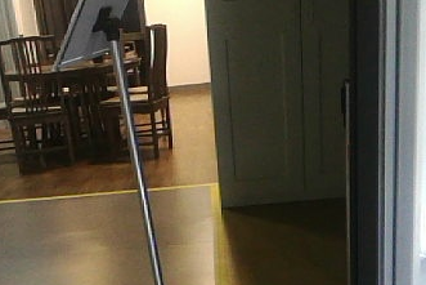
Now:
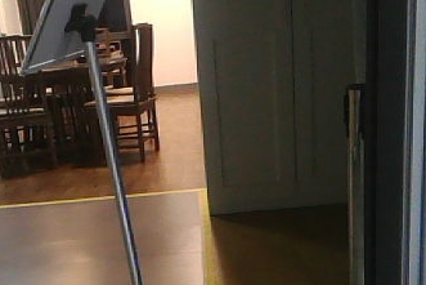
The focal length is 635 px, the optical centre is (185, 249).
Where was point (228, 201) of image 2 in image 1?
[239, 195]
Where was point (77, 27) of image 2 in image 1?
[103, 28]
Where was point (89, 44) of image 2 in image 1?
[114, 43]
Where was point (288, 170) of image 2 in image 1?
[297, 165]
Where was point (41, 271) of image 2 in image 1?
[61, 259]
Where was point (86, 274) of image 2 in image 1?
[104, 261]
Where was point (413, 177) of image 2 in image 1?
[387, 150]
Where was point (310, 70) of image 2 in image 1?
[318, 68]
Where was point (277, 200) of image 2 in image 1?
[285, 194]
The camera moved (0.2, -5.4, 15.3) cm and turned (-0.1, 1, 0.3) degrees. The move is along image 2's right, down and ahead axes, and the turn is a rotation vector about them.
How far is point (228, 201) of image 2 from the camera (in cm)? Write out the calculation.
In image 1: (239, 195)
Lens distortion: small
With the camera's turn undone = (239, 195) rotated by (0.1, -1, -0.3) degrees = (228, 194)
Shift in y = 194 - 201 = -7 px, too small to triangulate
Depth ~ 348.3 cm
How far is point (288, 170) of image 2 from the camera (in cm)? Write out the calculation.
In image 1: (297, 165)
Lens distortion: small
With the camera's turn undone = (297, 165) rotated by (0.1, -1, -0.3) degrees = (285, 164)
Shift in y = 164 - 170 = -6 px, too small to triangulate
Depth ~ 341.2 cm
